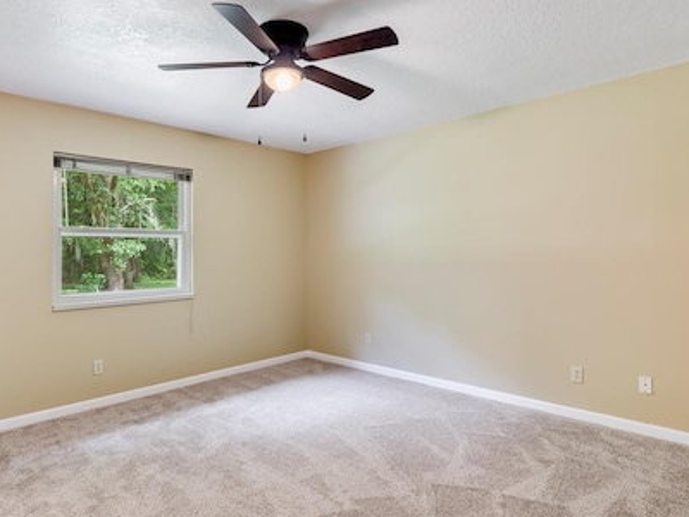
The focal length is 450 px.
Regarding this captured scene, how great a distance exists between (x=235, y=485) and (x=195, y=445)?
606mm

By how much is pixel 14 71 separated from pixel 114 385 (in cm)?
244

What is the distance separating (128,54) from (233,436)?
2491mm

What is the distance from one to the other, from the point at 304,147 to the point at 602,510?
3986 mm

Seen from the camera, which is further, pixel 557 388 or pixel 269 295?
pixel 269 295

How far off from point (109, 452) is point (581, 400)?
10.7ft

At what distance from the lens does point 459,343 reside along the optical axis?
4.09m

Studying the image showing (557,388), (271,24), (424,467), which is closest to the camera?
(271,24)

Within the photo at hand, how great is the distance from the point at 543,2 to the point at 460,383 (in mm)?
2976

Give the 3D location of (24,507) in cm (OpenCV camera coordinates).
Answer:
(-158, 122, 213)

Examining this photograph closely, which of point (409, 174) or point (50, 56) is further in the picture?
point (409, 174)

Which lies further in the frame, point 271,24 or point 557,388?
point 557,388

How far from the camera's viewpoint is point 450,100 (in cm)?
359

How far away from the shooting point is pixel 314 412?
3490 millimetres

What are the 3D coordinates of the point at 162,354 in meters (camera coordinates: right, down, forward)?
(-1.66, 0.87, 4.00)

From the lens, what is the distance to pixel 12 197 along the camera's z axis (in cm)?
310

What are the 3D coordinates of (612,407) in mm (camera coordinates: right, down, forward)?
(1846, 1037, 3303)

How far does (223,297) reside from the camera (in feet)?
14.7

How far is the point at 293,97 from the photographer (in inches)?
131

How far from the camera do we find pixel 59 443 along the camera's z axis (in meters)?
2.85

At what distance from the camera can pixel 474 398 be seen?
3.88 m

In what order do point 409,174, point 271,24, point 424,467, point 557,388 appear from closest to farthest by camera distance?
point 271,24 → point 424,467 → point 557,388 → point 409,174

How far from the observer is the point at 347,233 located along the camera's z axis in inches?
194
